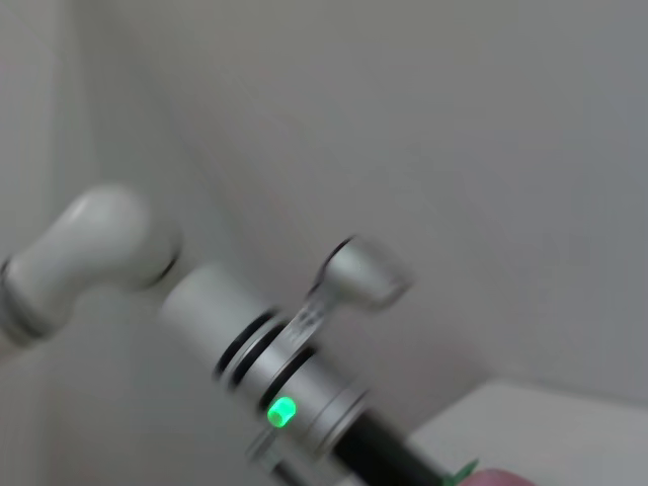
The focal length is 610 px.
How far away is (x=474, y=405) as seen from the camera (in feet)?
2.68

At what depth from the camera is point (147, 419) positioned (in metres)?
1.02

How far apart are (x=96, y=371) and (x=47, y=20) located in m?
0.56

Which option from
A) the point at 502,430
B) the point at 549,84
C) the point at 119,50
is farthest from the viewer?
the point at 119,50

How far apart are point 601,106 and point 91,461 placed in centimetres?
93.0

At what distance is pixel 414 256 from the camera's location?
824 mm

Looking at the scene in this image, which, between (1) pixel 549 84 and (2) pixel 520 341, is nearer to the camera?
(1) pixel 549 84

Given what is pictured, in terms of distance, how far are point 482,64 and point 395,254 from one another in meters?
0.34

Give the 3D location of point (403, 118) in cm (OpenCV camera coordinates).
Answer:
(8.3, -14.4, 70.3)

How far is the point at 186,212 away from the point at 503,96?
2.157 ft

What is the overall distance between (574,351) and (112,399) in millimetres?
717

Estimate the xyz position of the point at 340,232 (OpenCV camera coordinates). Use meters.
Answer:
(0.015, -0.019, 0.954)

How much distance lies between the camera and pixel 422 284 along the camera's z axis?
2.762 feet

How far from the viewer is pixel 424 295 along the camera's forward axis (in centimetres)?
85.3

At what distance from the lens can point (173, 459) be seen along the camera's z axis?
3.427ft

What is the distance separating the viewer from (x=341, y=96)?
2.557 ft

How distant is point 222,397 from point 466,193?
58.4cm

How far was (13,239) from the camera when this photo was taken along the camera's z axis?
3.298 feet

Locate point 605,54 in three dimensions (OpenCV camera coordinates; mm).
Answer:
(206, -143, 465)

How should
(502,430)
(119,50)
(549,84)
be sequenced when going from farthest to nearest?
(119,50), (502,430), (549,84)

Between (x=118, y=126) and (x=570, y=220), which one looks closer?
(x=570, y=220)

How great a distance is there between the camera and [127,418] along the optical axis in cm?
101.7

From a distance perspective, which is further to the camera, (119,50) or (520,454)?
(119,50)
